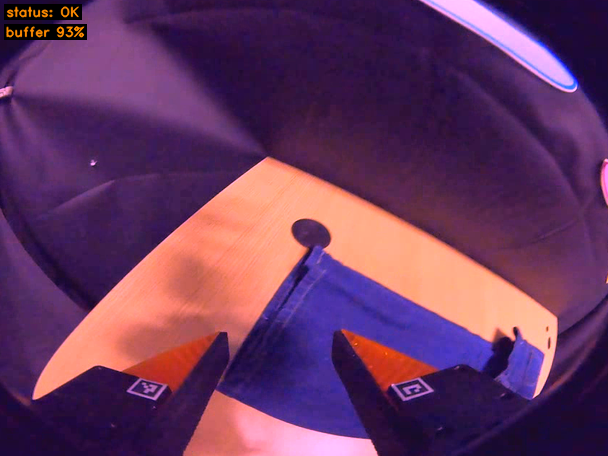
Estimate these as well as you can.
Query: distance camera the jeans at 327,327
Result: Roughly 22.0 cm
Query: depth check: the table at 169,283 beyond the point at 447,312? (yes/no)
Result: No
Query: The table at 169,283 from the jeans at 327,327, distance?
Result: Roughly 17.4 cm
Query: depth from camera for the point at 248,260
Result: Roughly 25.6 cm
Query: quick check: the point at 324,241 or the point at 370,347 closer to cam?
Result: The point at 370,347
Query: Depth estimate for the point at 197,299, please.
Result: Roughly 20.5 cm
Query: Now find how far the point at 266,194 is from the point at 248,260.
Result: Roughly 13.1 cm
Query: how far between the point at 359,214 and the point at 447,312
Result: Roughly 22.7 cm
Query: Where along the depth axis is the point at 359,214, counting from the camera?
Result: Roughly 36.4 cm
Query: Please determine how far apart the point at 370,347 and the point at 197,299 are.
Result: Roughly 17.2 cm
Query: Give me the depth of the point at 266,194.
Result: Roughly 34.0 cm
